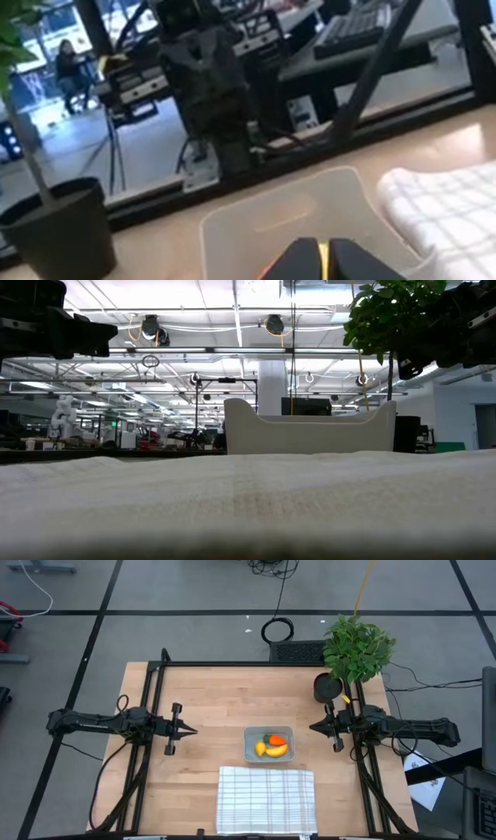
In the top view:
Q: What's the range from the camera to the tupperware at x=236, y=234 (millimetres)?
A: About 479 mm
Q: What's the range from the camera to the point at x=212, y=251 (millimetres)?
A: About 439 mm
Q: What's the range from the camera to the point at x=355, y=106 (millimetres)?
A: About 744 mm
Q: What's the range from the camera to the point at x=285, y=267 (millimetres)?
A: About 89 mm
Q: What's the range from the camera to the point at x=294, y=100 (millimetres)?
A: About 1146 mm
